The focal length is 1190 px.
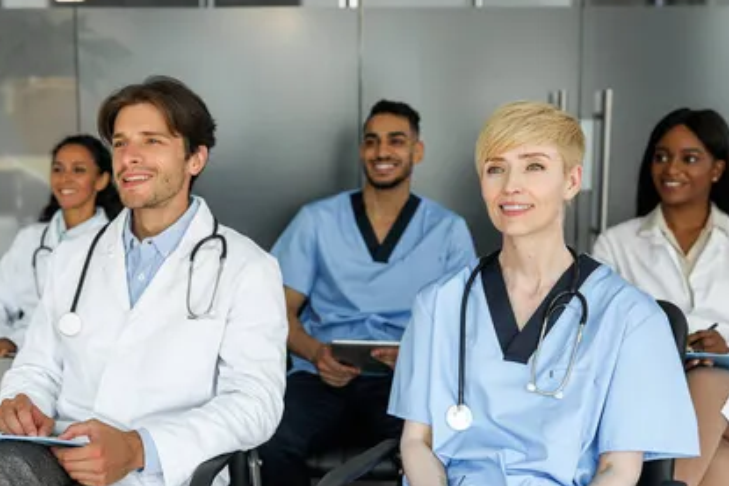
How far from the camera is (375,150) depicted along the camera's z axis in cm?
410

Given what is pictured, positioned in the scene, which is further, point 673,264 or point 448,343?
point 673,264

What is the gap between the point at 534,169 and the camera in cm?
232

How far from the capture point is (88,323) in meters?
2.70

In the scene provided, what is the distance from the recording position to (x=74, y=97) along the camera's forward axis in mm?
4903

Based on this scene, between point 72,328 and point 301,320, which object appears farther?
point 301,320

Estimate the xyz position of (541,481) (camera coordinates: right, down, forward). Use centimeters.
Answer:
(33, 45, 225)

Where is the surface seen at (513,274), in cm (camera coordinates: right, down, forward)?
(30, 6, 242)

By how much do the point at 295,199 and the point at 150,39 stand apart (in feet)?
2.90

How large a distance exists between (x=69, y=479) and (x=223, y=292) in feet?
1.78

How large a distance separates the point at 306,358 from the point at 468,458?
59.5 inches

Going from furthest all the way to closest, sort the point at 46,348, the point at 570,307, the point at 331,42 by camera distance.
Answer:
the point at 331,42
the point at 46,348
the point at 570,307

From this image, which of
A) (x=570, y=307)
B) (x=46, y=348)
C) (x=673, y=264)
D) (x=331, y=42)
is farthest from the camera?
(x=331, y=42)

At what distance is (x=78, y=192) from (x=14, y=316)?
48cm

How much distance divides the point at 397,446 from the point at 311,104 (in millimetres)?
2508

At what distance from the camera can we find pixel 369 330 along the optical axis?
3.98 meters

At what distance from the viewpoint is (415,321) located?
2446 millimetres

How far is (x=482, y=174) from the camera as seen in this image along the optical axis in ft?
7.82

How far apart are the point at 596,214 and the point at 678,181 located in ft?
3.76

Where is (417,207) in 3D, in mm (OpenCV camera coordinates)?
(179, -119, 4071)

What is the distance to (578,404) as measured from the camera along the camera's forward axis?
2.26 m

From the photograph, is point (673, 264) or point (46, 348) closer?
point (46, 348)

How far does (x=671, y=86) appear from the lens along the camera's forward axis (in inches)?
192
